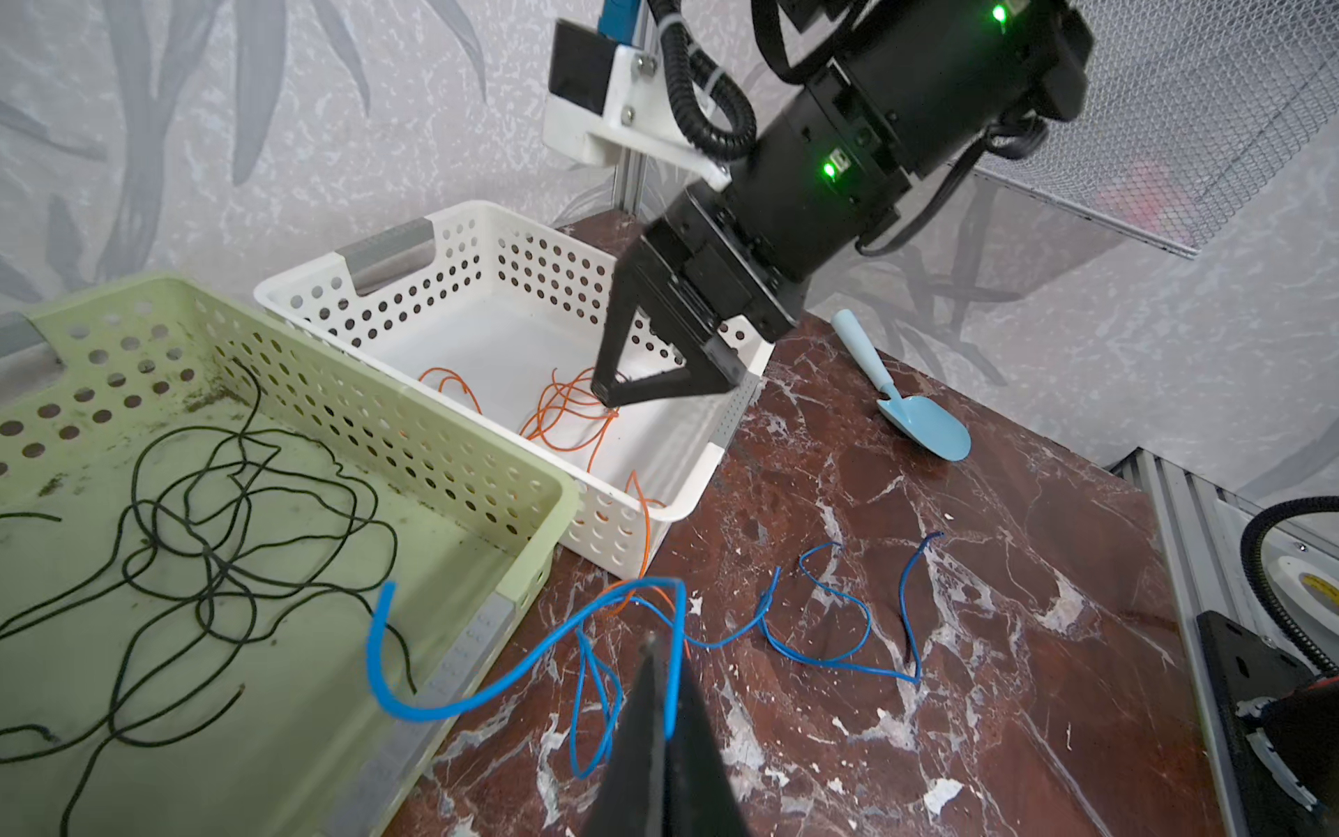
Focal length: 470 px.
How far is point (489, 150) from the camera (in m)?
0.524
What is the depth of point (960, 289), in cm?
56.1
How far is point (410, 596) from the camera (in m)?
0.261
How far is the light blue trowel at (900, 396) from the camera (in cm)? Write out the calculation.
True span ≈ 18.2 cm
Edges: (836, 332), (962, 458)
Span in the image = sqrt((962 - 836)^2 + (458 - 332)^2) = 178 px
Distance = focal length * true span / span in the image = 470 * 18.2 / 178 = 48.1 cm
